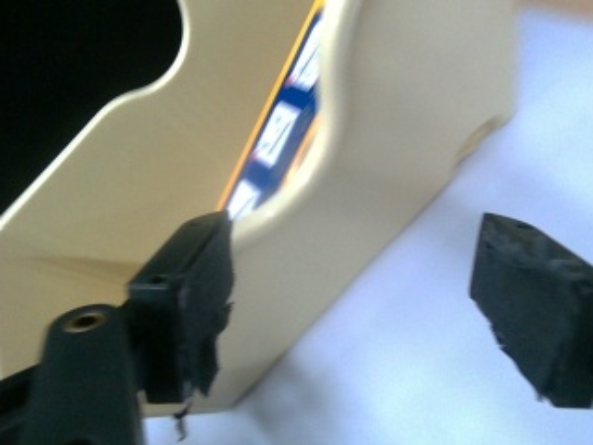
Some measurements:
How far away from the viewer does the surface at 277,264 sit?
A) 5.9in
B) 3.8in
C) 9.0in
C
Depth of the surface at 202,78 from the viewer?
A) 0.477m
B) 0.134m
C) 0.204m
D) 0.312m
D
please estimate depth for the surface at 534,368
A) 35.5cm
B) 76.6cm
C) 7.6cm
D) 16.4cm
C
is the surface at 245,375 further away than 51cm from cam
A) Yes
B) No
B
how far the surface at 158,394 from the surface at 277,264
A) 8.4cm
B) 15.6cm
B
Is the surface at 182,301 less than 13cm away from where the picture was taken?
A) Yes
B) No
A
